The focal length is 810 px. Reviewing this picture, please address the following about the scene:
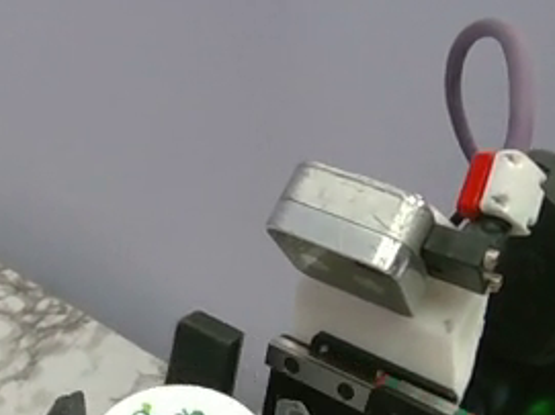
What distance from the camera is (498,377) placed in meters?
0.313

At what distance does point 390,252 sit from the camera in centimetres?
21.5

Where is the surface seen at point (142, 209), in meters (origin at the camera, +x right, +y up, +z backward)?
(-0.137, -0.003, -0.812)

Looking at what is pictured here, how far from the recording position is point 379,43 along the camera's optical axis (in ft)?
2.273

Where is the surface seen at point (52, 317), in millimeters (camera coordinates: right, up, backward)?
(-231, -113, -803)

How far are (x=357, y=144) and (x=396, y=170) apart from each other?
0.137ft

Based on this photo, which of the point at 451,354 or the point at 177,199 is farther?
the point at 177,199

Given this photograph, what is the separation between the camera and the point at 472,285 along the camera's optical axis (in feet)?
0.771

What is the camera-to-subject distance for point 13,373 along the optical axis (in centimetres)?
71.9

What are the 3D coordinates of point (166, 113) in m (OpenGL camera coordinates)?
(-0.104, 0.086, -0.765)

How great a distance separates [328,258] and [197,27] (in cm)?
53.5

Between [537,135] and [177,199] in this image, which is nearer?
[537,135]

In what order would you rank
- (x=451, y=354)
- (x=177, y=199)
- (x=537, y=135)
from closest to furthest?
(x=451, y=354), (x=537, y=135), (x=177, y=199)

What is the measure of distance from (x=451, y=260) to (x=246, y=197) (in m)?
0.559

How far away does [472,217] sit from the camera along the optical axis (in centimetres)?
25.5

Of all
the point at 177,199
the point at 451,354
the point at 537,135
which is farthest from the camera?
the point at 177,199

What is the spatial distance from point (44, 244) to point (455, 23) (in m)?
0.472

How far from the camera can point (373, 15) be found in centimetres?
68.5

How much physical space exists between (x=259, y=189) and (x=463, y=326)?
538 millimetres

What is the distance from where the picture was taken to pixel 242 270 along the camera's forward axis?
80.9 cm

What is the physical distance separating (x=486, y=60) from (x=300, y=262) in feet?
1.583

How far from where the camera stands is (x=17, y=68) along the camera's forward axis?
0.787 metres
